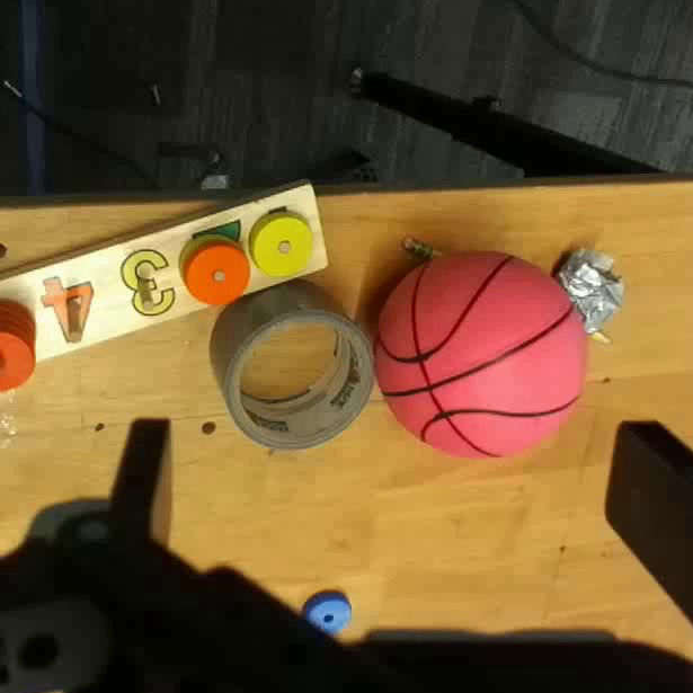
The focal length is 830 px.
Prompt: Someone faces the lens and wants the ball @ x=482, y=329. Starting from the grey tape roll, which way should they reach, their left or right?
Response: left

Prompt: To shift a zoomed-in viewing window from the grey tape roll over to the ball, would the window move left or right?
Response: right

